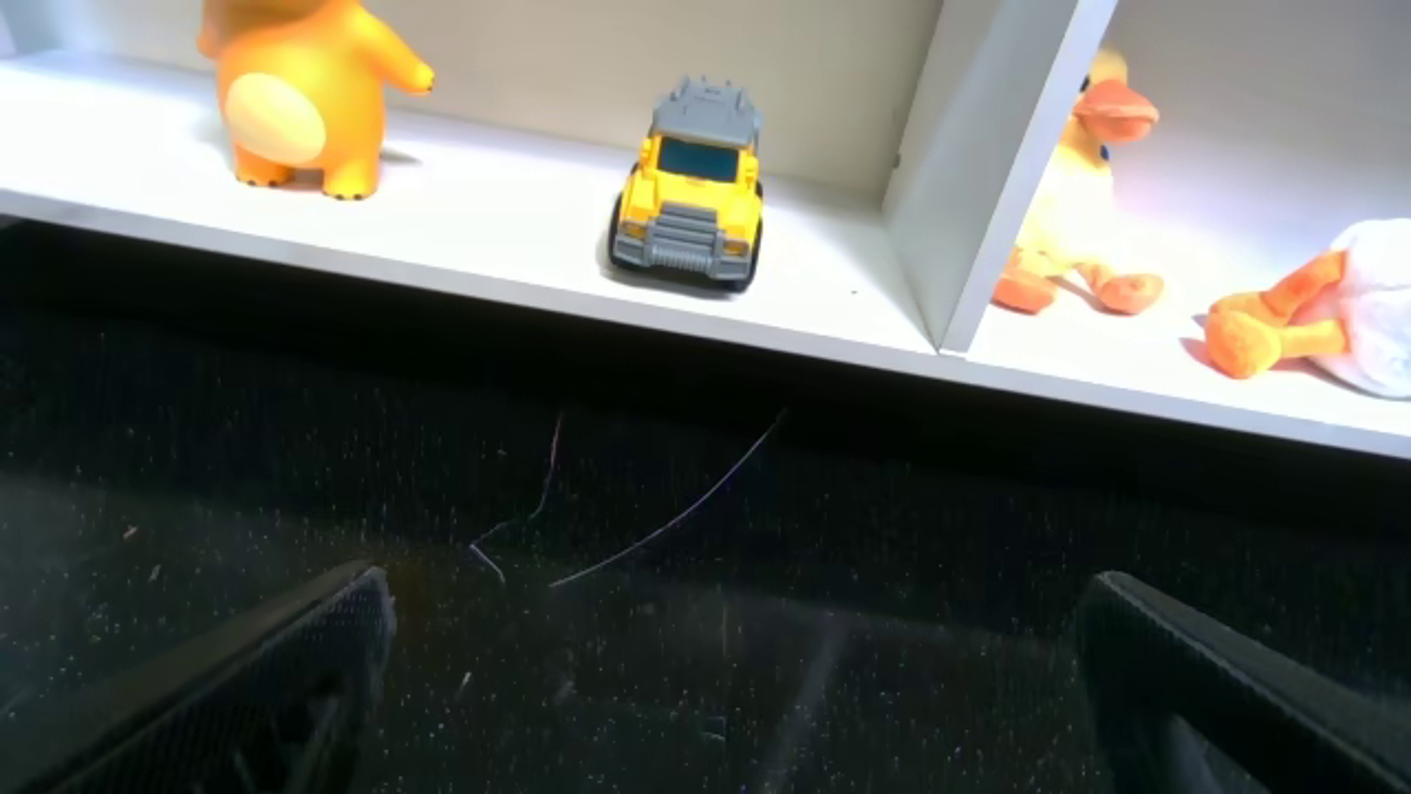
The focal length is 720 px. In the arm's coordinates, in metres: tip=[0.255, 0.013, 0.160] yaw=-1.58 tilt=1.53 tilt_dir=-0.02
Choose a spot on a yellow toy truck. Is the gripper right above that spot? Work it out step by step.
Yellow toy truck: at (688, 212)
Going straight down, the gripper lands: below the image
Gap right in the image ~ -0.014 m
Gap up in the image ~ 0.215 m
Image right, in the arm's axes = (cos(yaw), sin(yaw)) = (cos(-1.58), sin(-1.58)) = (-0.009, -1.000)
Image up, in the arm's axes = (-sin(yaw), cos(yaw)) = (1.000, -0.009)
Move = gap right * image right + gap up * image up = -0.014 * (-0.009, -1.000) + 0.215 * (1.000, -0.009) = (0.215, 0.012) m
New position = tip + move = (0.255, 0.013) + (0.215, 0.012) = (0.470, 0.025) m
Distance to move = sqrt(0.215**2 + 0.012**2) = 0.215 m
Lined up (within 0.02 m)? 0.215 >= 0.02, so no
